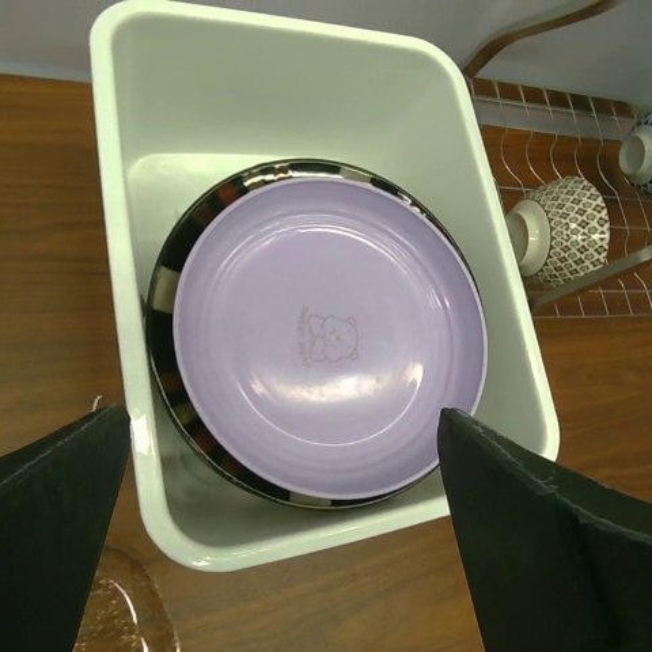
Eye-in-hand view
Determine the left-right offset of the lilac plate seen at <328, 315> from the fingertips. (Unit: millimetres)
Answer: right 20 millimetres
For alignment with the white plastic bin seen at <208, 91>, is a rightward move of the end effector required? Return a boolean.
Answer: false
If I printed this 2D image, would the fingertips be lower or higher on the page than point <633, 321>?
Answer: lower
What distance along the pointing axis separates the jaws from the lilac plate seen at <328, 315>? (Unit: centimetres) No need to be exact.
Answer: 15 centimetres
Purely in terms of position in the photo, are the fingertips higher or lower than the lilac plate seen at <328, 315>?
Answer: lower
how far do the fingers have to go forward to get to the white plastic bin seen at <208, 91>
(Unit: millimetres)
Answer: 324 millimetres
